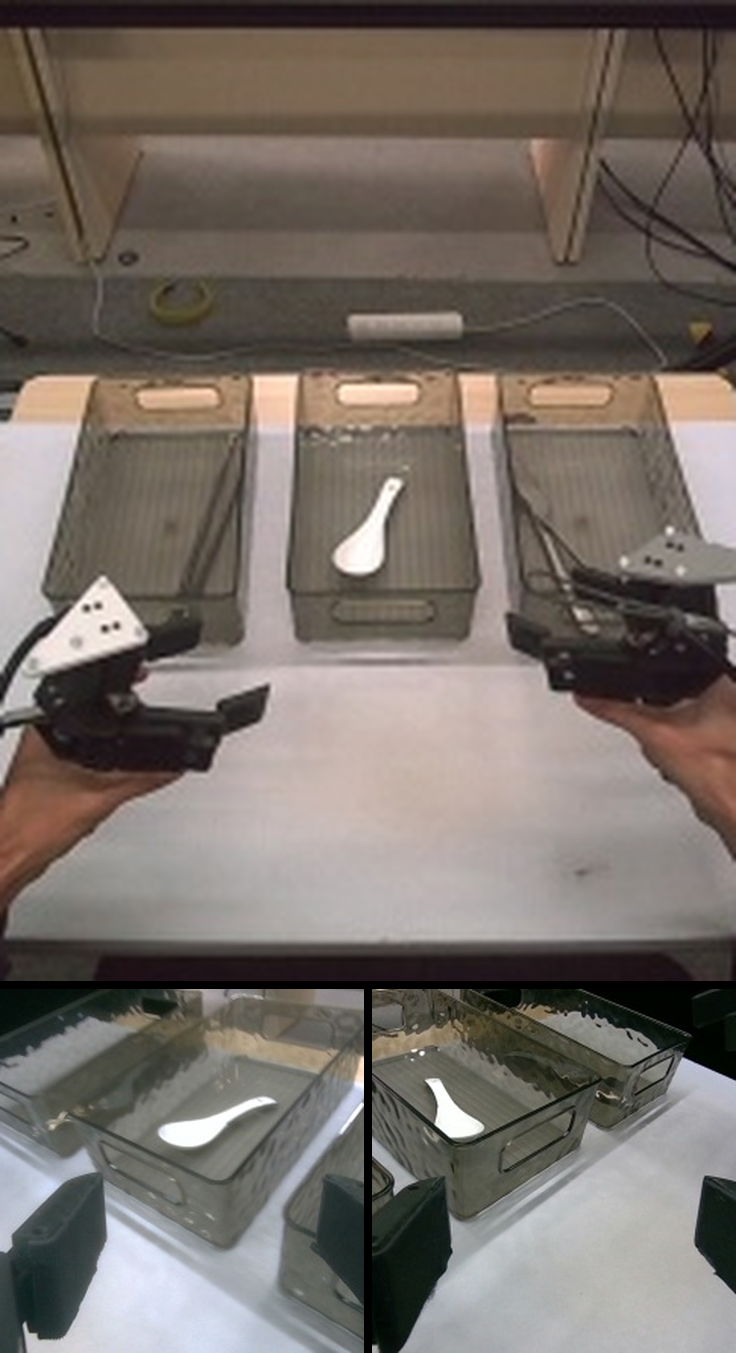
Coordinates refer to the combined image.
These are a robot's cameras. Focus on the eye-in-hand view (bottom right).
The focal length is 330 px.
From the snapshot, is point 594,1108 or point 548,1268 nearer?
point 548,1268

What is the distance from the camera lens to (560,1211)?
268 millimetres

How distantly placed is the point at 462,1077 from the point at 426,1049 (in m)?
0.080

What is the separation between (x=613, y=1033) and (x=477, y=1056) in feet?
0.654

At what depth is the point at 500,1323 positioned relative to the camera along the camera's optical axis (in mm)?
197

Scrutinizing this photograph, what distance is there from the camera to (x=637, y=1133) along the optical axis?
1.198 feet

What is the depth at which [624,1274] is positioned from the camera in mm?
236

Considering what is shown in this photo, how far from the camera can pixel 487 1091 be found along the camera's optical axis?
1.224ft

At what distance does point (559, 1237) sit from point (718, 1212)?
0.171 m

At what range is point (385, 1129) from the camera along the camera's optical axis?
261 millimetres

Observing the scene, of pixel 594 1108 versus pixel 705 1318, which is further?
pixel 594 1108

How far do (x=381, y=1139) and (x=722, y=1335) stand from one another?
29.7 cm

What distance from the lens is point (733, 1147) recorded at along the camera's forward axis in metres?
0.377

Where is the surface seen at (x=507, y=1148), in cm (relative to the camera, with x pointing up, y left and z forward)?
(2.1, 4.3, 30.7)

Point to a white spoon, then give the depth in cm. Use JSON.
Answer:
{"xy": [453, 1114], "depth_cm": 31.0}

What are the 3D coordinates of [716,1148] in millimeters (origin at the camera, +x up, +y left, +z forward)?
(25, -182, 370)

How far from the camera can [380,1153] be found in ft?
0.917

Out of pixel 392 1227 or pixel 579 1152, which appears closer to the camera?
pixel 392 1227
